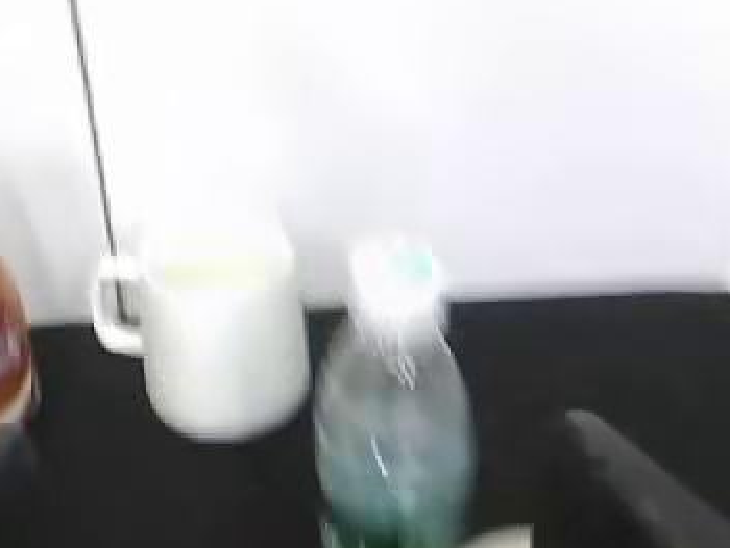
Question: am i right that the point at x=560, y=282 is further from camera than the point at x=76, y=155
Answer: Yes

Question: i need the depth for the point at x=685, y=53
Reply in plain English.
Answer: Around 576 millimetres.

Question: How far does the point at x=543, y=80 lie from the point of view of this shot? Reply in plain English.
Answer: Maybe 572 millimetres.

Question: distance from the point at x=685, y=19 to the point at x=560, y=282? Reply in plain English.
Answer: I'd say 168 millimetres.

